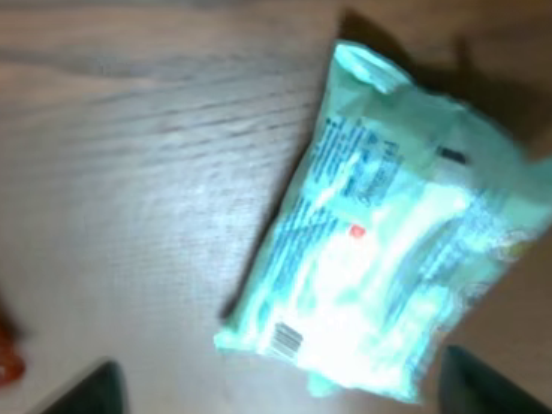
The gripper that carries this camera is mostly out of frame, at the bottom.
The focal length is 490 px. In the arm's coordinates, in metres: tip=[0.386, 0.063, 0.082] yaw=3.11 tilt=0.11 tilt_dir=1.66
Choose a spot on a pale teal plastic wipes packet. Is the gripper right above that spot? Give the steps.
Pale teal plastic wipes packet: at (418, 205)
Where the gripper would land: (267, 177)
Gap right in the picture: about 0.045 m
Gap up in the picture: about 0.008 m, after correcting for the viewing angle (in raw pixels, the point is below the landing spot)
Picture right, in the arm's axes = (cos(yaw), sin(yaw)) = (cos(3.11), sin(3.11)) = (-1.000, 0.032)
Picture up, in the arm's axes = (-sin(yaw), cos(yaw)) = (-0.032, -1.000)
Move = gap right * picture right + gap up * picture up = 0.045 * (-1.000, 0.032) + 0.008 * (-0.032, -1.000) = (-0.045, -0.007) m
Goal = tip + move = (0.386, 0.063) + (-0.045, -0.007) = (0.341, 0.056) m
Length of the move = sqrt((-0.045)^2 + (-0.007)^2) = 0.046 m
Lined up (within 0.02 m)? 0.046 >= 0.02, so no
